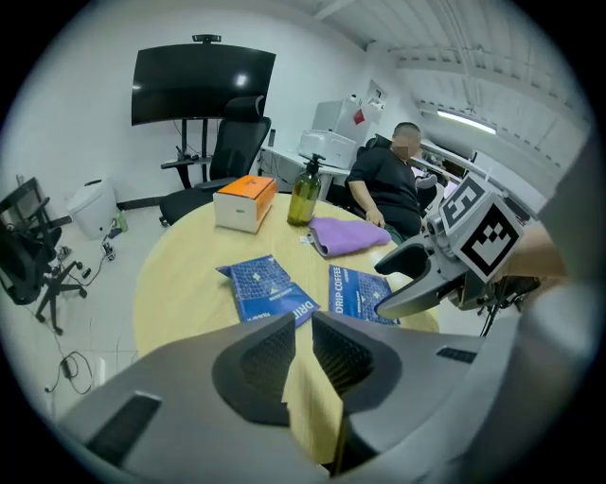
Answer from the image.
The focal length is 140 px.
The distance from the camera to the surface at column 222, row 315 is 6 in.
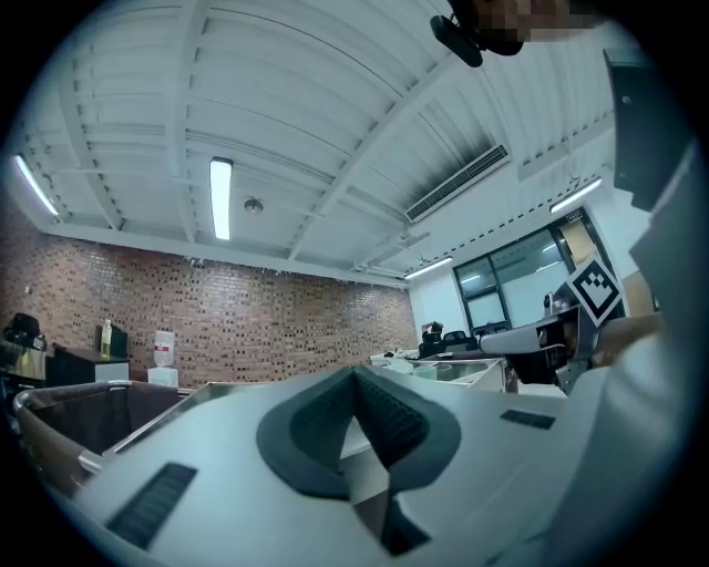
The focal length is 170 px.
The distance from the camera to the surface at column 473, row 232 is 151 in.
